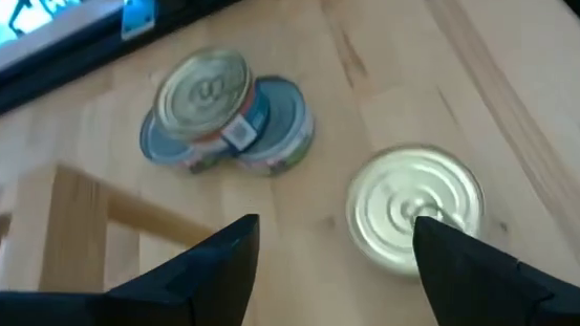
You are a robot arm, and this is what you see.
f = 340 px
Prompt: What distance is there between the surface at column 427, row 7 and the surface at column 454, row 283? Answer in centimetres. Answer in a sentence.
Response: That's roughly 31.0 cm.

Prompt: What distance is there between the surface at column 387, row 37 and the surface at column 411, row 95? Answer in centimetres. Answer in a sentence.
Response: That's roughly 7.2 cm.

Prompt: What distance is there between the surface at column 415, row 285 and the surface at column 404, row 246? Answer in centimetres. Answer in a sentence.
Response: That's roughly 4.5 cm.

